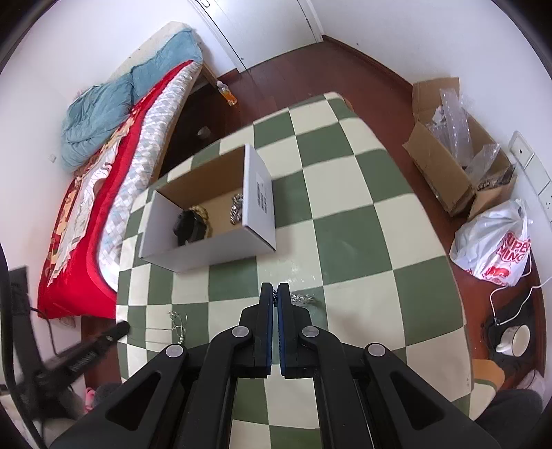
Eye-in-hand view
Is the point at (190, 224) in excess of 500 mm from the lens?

no

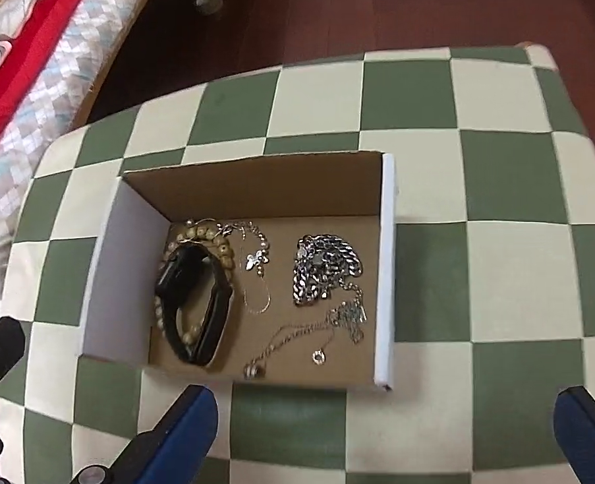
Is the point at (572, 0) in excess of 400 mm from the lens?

yes

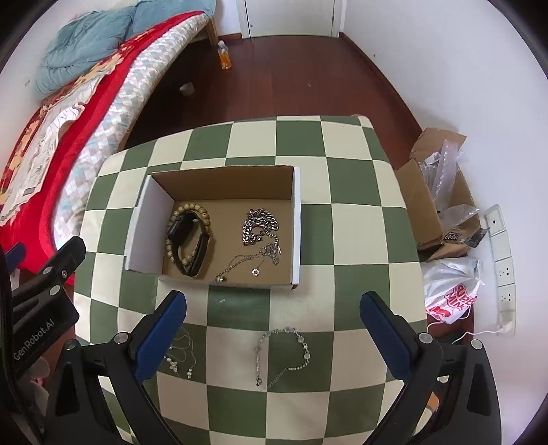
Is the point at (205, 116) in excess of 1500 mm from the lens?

no

